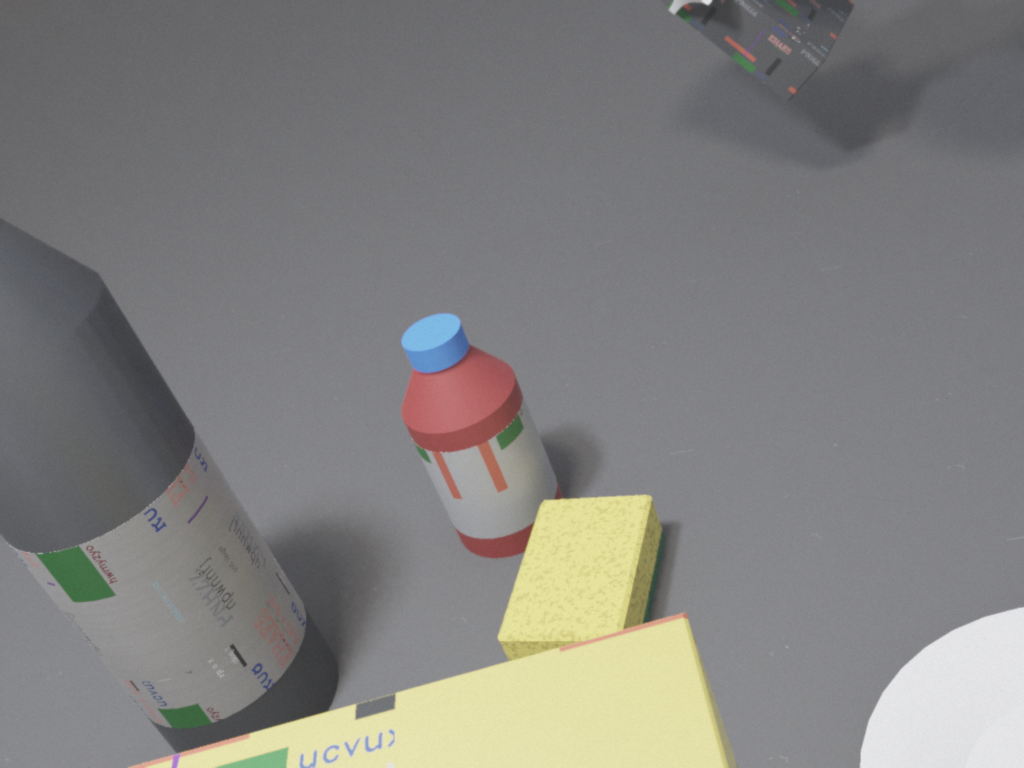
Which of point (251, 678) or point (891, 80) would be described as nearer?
point (251, 678)

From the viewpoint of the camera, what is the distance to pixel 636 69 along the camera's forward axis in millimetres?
1065

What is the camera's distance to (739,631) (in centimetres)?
50.3

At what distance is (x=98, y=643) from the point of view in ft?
1.575

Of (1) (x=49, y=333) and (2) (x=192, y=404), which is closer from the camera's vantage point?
(1) (x=49, y=333)

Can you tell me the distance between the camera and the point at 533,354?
2.406ft

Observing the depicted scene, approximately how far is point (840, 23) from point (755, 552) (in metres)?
0.387

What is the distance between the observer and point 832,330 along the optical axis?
654mm

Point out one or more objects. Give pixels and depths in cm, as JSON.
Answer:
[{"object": "sponge", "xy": [584, 573], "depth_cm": 51.8}]

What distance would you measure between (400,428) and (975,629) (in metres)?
0.376

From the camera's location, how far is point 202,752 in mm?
263

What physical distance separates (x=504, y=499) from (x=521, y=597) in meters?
0.064

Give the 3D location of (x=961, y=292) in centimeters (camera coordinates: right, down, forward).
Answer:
(25.8, -5.3, 64.4)

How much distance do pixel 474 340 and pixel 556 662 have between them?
0.529m

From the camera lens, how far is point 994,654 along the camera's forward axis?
0.440 metres

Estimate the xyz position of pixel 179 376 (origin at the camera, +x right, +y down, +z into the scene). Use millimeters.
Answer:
(-256, -6, 865)

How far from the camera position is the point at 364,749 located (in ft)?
0.816

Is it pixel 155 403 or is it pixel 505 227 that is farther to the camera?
pixel 505 227
